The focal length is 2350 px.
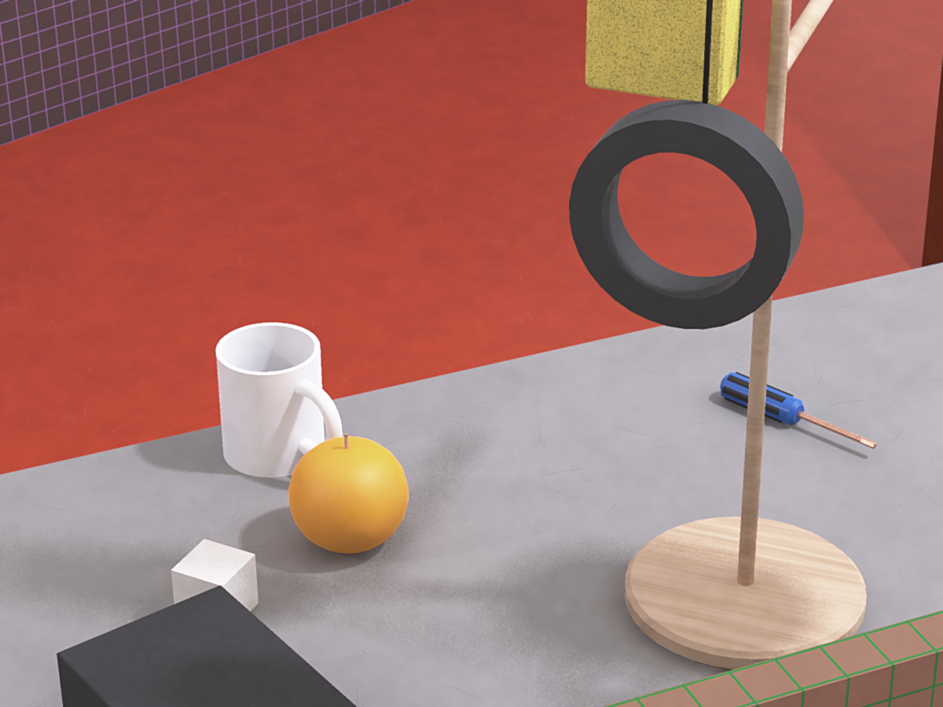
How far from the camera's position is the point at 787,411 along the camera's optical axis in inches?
61.85

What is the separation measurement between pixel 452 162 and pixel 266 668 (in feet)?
9.571

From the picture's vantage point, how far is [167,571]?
1.441 meters

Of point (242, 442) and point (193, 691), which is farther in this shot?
point (242, 442)

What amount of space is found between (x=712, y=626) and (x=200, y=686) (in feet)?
1.011

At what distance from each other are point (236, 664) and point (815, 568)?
1.209ft

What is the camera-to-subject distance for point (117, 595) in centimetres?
142.0

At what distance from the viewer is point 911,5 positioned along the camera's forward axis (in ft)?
15.578

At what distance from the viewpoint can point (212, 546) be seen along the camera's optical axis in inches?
55.19

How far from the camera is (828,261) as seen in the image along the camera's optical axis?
3799mm

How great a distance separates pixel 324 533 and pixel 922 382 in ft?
1.508

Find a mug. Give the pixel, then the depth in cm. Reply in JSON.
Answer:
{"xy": [272, 398], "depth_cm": 150.2}

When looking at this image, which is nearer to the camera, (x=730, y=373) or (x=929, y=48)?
(x=730, y=373)

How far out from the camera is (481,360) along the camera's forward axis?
11.592ft

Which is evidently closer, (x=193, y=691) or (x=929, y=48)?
(x=193, y=691)

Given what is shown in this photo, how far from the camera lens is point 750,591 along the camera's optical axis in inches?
54.92

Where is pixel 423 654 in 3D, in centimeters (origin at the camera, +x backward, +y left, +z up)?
(-136.8, 2.8, -17.5)

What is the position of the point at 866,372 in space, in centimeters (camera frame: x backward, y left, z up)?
(-164.2, -27.6, -1.3)
